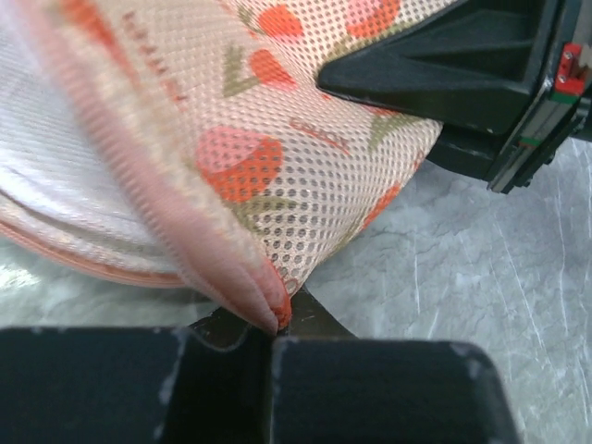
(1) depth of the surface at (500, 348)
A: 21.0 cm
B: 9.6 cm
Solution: A
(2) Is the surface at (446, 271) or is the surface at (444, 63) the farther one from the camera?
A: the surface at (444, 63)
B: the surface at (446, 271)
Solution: B
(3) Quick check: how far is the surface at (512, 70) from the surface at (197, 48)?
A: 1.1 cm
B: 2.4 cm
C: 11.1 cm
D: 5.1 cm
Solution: C
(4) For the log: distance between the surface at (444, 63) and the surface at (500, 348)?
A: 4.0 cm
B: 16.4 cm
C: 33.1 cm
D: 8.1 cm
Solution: B
